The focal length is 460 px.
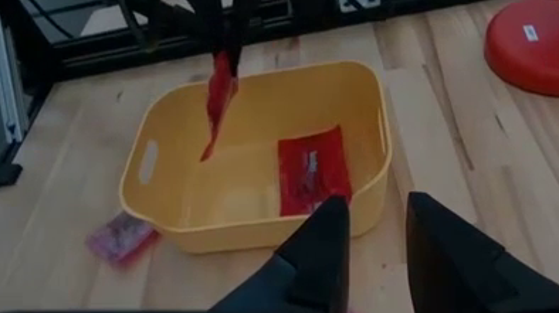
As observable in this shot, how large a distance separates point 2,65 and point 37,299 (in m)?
0.30

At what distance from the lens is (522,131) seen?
397mm

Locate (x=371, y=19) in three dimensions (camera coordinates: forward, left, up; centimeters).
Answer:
(56.6, -11.5, 17.3)

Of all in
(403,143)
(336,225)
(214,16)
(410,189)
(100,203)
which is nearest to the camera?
(336,225)

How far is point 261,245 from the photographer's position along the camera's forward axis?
37.5cm

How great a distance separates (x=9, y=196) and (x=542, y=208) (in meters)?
0.51

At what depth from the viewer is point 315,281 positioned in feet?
0.22

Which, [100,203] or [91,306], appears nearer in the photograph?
[91,306]

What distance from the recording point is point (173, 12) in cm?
35.4

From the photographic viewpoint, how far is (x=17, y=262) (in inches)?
17.46

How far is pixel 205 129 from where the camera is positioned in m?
0.46

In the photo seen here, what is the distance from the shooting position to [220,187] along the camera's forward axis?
17.25 inches

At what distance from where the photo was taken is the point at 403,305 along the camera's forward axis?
0.33 meters

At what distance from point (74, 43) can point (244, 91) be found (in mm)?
342

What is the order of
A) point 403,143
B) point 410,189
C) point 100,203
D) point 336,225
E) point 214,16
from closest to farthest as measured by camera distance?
point 336,225 → point 214,16 → point 410,189 → point 403,143 → point 100,203

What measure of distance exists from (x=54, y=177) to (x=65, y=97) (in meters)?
0.15

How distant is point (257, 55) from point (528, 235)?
0.37 meters

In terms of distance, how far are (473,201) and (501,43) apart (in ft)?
0.61

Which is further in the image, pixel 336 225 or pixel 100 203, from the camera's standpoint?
pixel 100 203

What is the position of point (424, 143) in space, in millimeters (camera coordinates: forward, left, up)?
(417, -135, 12)

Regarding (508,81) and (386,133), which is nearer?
(386,133)

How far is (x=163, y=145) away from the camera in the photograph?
424 mm

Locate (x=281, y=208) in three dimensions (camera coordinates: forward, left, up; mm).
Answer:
(399, -3, -45)
